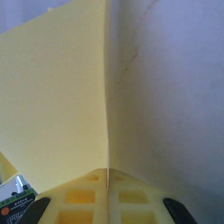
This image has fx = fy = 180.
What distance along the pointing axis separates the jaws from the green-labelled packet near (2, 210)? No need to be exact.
138 mm
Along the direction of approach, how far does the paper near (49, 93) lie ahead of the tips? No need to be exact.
34 mm
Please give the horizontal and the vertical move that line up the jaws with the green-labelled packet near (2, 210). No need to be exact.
Left: 182 mm / down: 227 mm
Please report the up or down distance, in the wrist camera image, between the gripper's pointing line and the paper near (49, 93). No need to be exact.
Up: 33 mm
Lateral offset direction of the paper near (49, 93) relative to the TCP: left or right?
Left
